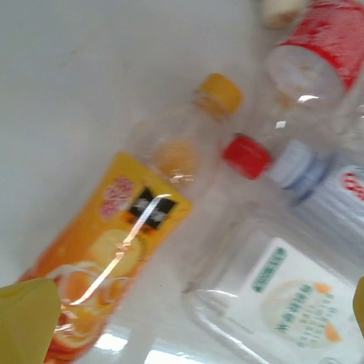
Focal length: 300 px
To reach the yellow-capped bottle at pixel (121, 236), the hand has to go left.
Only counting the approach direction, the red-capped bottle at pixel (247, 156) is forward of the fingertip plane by 115 mm.
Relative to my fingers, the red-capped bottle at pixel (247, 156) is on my right.
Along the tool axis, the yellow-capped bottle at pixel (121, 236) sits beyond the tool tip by 71 mm.
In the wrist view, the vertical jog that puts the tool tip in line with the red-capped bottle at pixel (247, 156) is 2 mm up.
